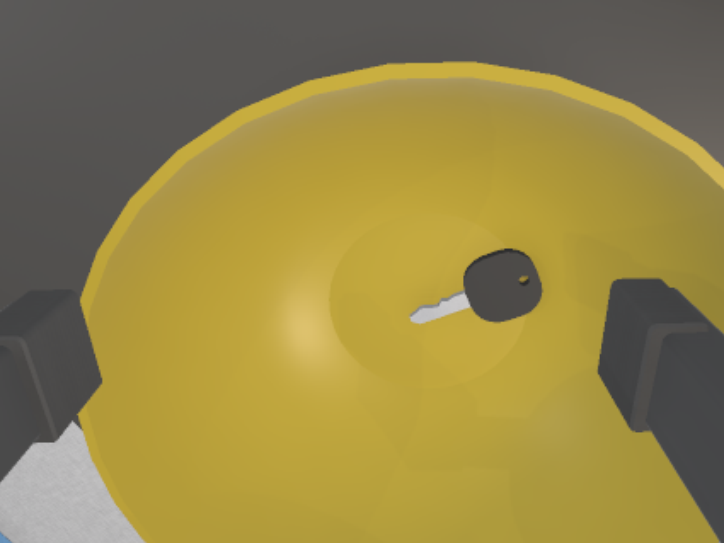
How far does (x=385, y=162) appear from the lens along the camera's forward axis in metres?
0.18

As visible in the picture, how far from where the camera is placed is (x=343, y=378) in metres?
0.23

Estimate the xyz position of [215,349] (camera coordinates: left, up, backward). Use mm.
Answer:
(53, -28, -201)

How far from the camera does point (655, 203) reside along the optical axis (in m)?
0.15

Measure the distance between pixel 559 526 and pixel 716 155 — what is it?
0.481 feet

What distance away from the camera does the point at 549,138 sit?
15.1 cm

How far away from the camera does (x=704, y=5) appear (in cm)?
16.5

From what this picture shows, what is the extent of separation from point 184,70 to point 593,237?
0.15 m

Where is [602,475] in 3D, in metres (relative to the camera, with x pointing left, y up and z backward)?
(-0.088, -0.075, -0.198)

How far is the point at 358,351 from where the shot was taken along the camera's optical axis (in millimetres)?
228

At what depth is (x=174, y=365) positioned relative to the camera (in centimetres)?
18.7

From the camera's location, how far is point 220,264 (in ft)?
0.61
